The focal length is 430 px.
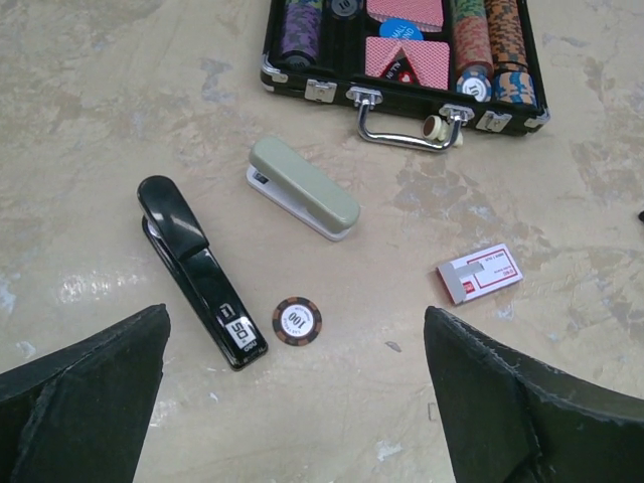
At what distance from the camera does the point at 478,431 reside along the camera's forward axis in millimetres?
100

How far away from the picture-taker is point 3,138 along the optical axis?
368 mm

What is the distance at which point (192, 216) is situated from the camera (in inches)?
11.96

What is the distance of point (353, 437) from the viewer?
12.70 inches

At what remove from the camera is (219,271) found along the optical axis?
304 millimetres

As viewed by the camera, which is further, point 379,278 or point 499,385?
point 379,278

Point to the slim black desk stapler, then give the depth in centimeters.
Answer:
[200,270], 30.0 centimeters

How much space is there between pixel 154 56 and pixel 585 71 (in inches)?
20.19

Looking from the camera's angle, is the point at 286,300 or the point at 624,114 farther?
the point at 624,114

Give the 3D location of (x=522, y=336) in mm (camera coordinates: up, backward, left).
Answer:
(-84, -381, -178)

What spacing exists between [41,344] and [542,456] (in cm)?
34.0

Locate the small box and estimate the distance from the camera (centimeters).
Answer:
(480, 273), 38.2 centimeters

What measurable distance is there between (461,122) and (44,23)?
425 mm

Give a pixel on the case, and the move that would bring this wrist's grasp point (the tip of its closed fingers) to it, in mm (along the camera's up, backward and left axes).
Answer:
[530,119], offset (150, -291, -221)

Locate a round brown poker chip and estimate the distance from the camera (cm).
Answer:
[297, 320], 34.8 cm

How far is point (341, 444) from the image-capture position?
319mm

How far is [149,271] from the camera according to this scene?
0.345 meters

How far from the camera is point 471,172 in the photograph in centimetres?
44.4

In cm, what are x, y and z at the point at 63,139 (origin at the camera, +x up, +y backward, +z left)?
(9.0, -37.7, 22.7)

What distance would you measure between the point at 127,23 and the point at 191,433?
15.79 inches

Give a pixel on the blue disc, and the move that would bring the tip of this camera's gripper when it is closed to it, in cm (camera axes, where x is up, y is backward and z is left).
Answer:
(403, 29), offset (25.7, -32.5, -9.7)

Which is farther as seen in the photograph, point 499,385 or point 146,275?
point 146,275
